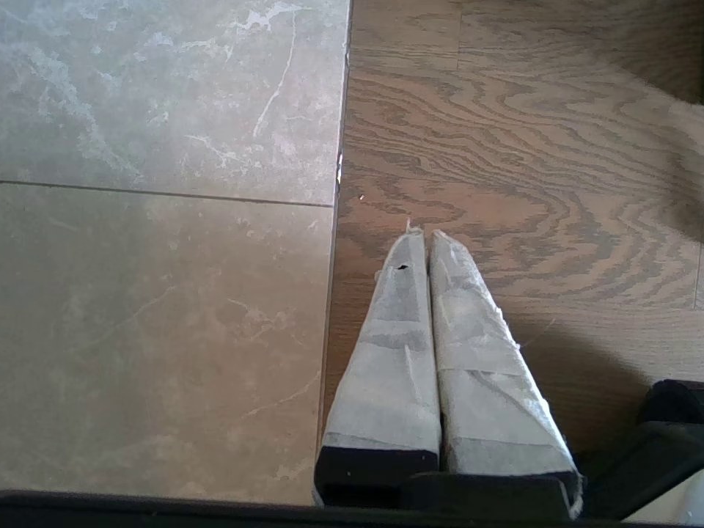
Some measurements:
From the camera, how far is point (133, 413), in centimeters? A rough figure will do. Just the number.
60

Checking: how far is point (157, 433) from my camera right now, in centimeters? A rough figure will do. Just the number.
60

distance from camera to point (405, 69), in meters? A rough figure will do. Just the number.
0.56

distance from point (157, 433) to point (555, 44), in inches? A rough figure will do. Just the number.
27

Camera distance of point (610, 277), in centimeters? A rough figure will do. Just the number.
55

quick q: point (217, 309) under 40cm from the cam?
No

